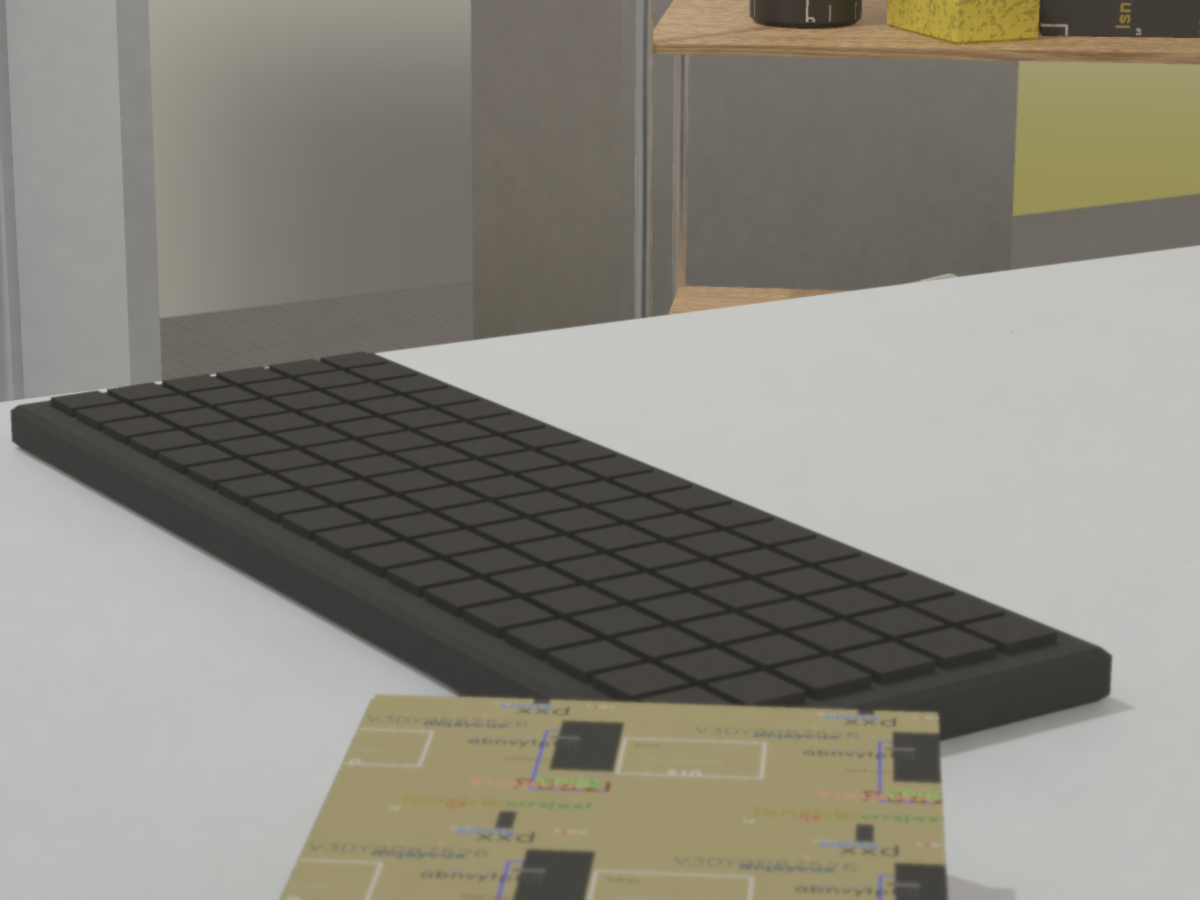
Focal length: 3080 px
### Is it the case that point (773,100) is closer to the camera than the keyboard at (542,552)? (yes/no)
No

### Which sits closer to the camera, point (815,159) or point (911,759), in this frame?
Point (911,759)

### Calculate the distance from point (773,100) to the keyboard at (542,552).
About 261.8 cm

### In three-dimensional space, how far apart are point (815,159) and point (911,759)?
About 284.3 cm

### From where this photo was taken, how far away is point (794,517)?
About 89.0 cm

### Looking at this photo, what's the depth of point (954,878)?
About 64.0 cm

